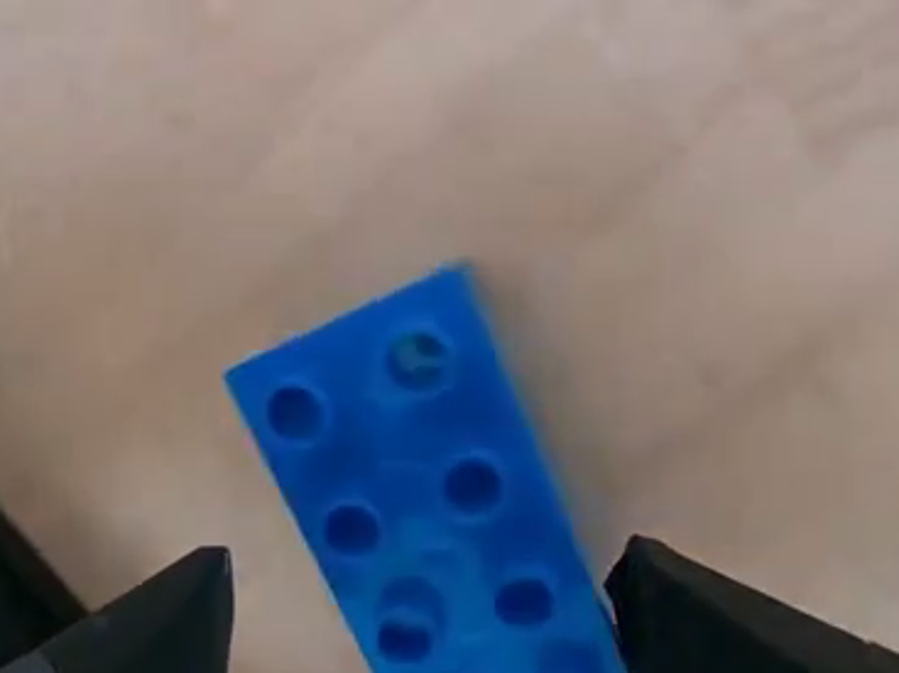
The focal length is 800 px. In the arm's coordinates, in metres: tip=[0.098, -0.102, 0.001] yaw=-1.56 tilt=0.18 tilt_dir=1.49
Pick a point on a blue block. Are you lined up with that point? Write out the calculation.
Blue block: pixel (378, 402)
Going straight down, the gripper lands at: (417, 584)
Offset right in the image: about -0.005 m
Offset up in the image: about 0.027 m
Image right, in the arm's axes = (cos(yaw), sin(yaw)) = (cos(-1.56), sin(-1.56)) = (0.011, -1.000)
Image up, in the arm's axes = (-sin(yaw), cos(yaw)) = (1.000, 0.011)
Move = offset right * image right + offset up * image up = -0.005 * (0.011, -1.000) + 0.027 * (1.000, 0.011) = (0.027, 0.005) m
Target = tip + move = (0.098, -0.102) + (0.027, 0.005) = (0.125, -0.097) m
Length of the move = sqrt(0.027^2 + 0.005^2) = 0.027 m
Lined up (within 0.02 m)? 0.027 >= 0.02, so no
